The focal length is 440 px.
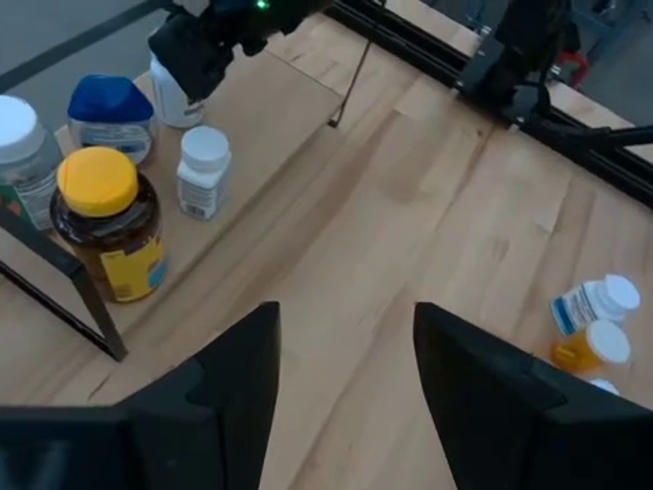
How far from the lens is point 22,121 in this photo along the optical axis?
30.3 cm

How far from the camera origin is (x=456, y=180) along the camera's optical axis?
618 millimetres

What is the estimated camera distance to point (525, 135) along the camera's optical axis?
0.714 m

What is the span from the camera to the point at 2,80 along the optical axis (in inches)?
61.36

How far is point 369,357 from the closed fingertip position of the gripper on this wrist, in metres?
0.358

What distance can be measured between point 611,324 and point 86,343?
0.524 metres

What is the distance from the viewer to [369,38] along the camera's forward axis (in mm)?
736

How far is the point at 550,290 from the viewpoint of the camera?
22.08 inches

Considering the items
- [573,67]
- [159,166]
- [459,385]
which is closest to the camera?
[459,385]

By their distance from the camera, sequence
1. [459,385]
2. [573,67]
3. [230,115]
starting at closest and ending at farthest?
[459,385] → [230,115] → [573,67]

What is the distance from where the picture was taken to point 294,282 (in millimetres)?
474

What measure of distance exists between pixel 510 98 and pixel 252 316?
717mm

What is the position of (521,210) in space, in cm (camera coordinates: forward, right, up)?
(62.2, 27.2, 4.8)

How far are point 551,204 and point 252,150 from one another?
43.8 centimetres

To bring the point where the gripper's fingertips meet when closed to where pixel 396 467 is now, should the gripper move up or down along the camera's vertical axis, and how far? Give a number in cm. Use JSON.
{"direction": "down", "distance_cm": 18.6}

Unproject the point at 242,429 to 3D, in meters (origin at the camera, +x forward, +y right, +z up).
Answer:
(0.068, -0.013, -0.029)

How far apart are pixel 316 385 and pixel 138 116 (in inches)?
11.74

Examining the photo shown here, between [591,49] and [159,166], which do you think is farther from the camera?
[591,49]

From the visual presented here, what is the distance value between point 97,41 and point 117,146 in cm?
173.9

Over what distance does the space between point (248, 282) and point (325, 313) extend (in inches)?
3.46

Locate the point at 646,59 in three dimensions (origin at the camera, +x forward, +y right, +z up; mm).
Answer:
(2727, 1946, 1129)

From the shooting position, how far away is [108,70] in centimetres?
171.5

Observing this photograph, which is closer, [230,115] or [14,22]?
[230,115]

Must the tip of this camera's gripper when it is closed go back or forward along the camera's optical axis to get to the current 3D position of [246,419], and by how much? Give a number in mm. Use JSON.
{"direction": "back", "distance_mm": 40}

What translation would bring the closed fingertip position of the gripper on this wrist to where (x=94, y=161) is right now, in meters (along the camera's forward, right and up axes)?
(0.169, -0.156, 0.074)

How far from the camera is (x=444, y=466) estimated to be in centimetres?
41.8

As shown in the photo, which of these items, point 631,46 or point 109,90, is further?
point 631,46
